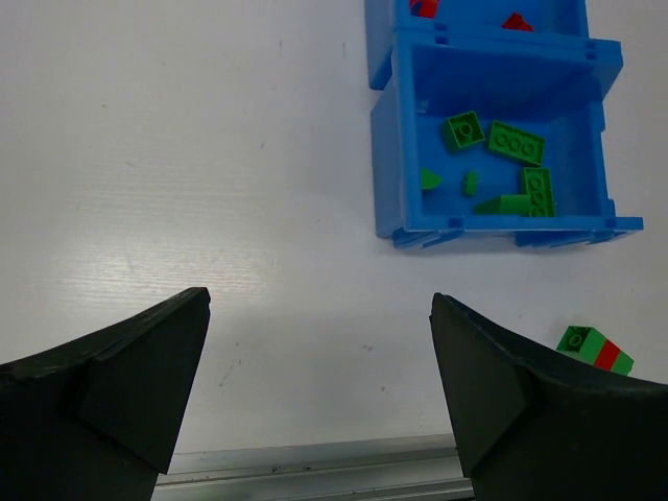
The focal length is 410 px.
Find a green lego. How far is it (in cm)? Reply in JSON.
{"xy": [508, 141], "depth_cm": 42.5}
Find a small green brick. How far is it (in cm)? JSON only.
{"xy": [534, 180], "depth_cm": 42.6}
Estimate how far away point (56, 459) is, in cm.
7.0
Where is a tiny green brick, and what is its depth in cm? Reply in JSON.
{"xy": [506, 204], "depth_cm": 37.3}
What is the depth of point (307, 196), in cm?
38.5
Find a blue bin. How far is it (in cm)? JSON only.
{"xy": [449, 75], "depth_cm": 34.6}
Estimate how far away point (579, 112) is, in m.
0.410
